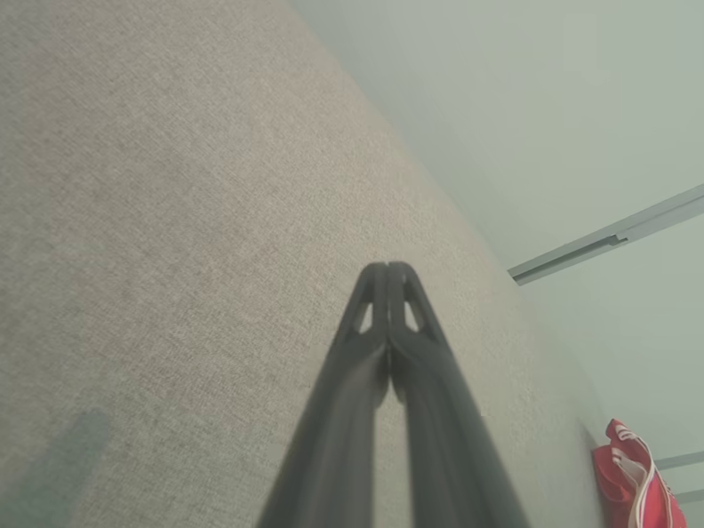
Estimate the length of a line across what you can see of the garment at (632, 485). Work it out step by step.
True size ≈ 7.0 cm
Opposite edges: (600, 494), (662, 478)
Apparent size = √((662 - 600)² + (494 - 478)²) = 64 px
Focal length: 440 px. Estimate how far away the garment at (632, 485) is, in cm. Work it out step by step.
Depth = focal length · true size / apparent size = 440 · 7.0 / 64 = 48.1 cm
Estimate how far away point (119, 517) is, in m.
0.146
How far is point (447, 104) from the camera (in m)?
0.776
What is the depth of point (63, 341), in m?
0.149
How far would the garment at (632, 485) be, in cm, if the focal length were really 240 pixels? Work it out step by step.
Depth = focal length · true size / apparent size = 240 · 7.0 / 64 = 26.2 cm
